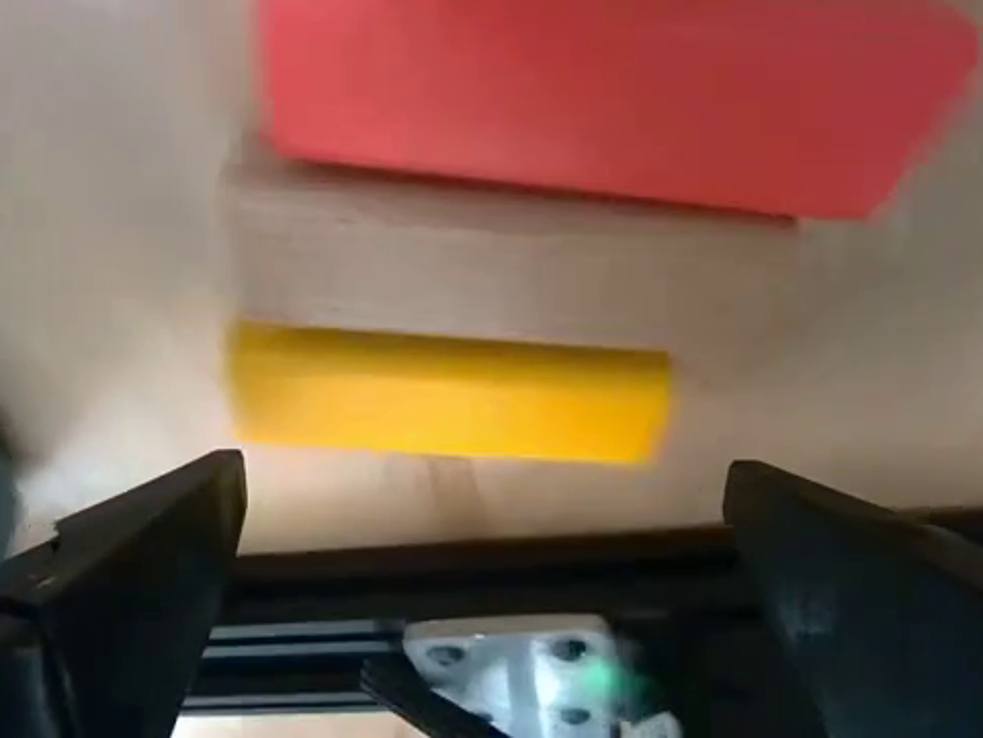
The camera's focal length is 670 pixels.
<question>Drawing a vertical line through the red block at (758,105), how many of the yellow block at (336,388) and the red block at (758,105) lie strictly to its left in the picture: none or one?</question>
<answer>one</answer>
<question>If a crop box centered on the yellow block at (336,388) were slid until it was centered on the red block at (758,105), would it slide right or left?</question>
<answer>right</answer>
